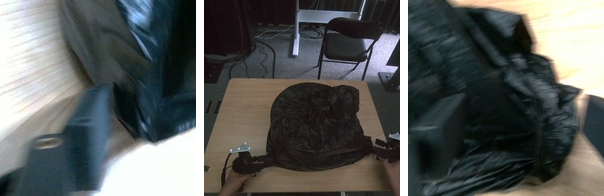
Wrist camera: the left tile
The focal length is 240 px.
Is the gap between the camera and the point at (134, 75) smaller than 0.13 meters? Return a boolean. true
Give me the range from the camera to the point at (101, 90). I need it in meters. 0.093 meters
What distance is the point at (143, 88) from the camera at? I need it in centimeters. 8.7 centimeters
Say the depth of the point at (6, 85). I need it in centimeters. 12.5 centimeters
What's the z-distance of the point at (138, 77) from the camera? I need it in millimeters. 85 millimeters
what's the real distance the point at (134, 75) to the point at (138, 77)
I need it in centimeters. 0.2 centimeters
